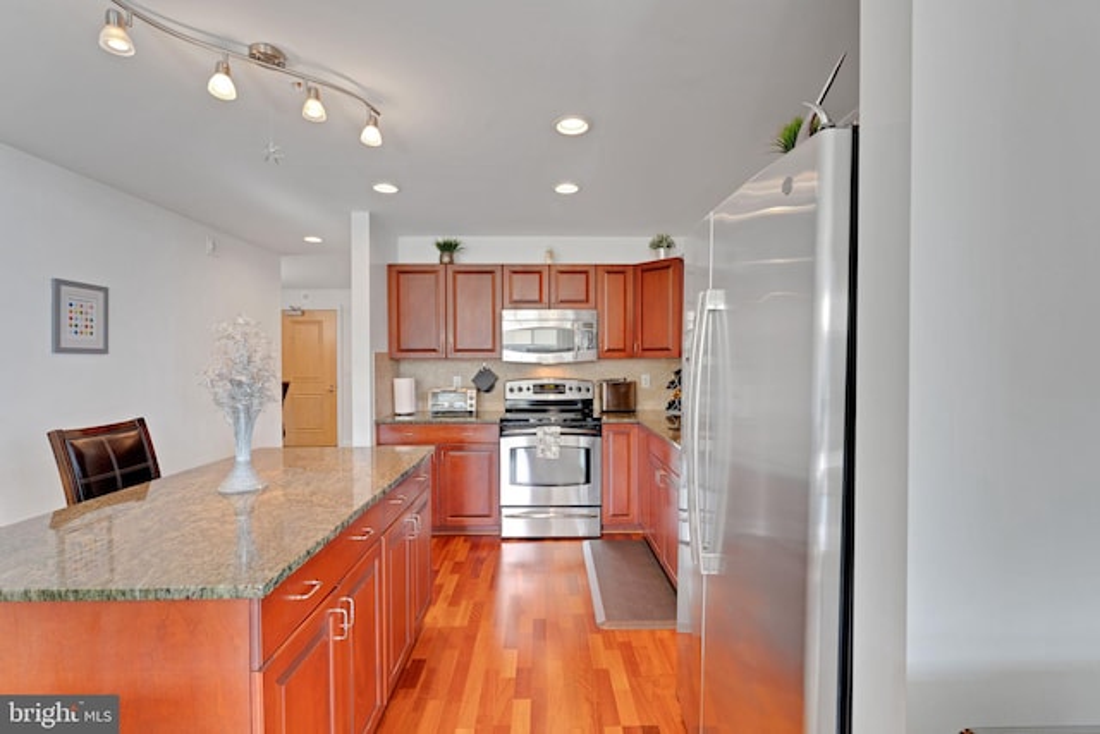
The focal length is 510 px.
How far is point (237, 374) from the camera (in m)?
1.53
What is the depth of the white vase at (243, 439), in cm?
164.0
